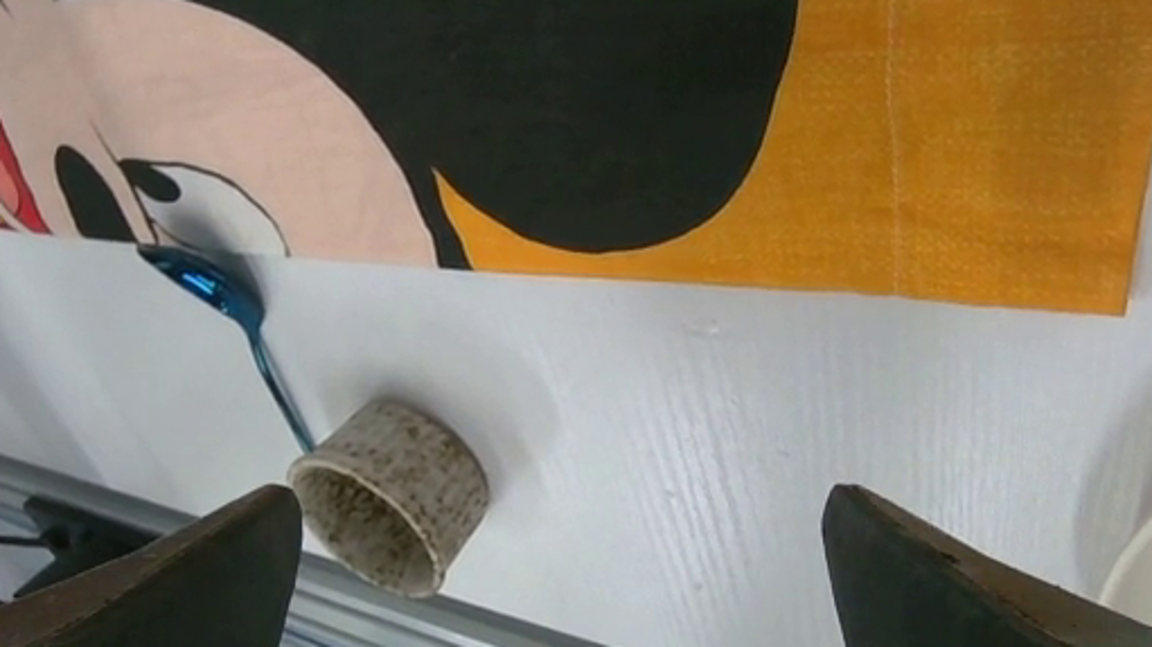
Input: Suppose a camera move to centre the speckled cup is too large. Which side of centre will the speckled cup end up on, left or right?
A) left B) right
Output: B
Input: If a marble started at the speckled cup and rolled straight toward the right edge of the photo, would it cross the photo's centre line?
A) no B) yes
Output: B
